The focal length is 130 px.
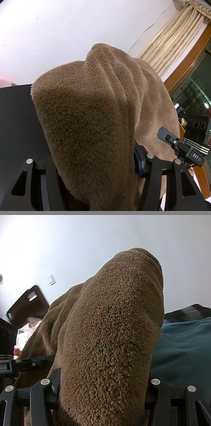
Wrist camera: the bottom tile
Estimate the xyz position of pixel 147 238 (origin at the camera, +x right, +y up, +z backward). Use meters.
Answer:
(0.249, 0.483, -0.604)

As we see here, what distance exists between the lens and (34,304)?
4.402 ft

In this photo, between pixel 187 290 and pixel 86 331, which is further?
pixel 187 290

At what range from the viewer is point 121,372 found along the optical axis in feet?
0.21

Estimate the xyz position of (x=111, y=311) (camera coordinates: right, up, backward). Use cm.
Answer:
(0.4, 0.6, -8.1)

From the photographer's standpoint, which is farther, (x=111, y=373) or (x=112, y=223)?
(x=112, y=223)

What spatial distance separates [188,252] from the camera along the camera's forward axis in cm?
53.7

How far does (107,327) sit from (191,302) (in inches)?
33.31

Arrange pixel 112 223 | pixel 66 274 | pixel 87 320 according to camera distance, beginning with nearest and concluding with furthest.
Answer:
1. pixel 87 320
2. pixel 112 223
3. pixel 66 274

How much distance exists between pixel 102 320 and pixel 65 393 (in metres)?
0.05

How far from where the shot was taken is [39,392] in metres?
0.07

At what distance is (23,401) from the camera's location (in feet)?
0.21

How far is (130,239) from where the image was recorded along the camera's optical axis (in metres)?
0.65

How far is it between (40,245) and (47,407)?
1.25 metres

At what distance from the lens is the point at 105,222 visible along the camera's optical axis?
631mm

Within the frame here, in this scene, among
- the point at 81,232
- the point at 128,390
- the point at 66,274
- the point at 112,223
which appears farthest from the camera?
the point at 66,274

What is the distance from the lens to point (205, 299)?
0.63 m

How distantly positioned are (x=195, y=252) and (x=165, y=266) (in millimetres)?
222

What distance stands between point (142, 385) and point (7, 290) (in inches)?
90.83

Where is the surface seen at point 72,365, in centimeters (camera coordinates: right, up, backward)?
(-2.0, -2.8, -7.2)

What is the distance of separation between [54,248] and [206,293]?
1.18 m

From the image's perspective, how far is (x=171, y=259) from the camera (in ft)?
2.01

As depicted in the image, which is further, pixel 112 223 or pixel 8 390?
pixel 112 223
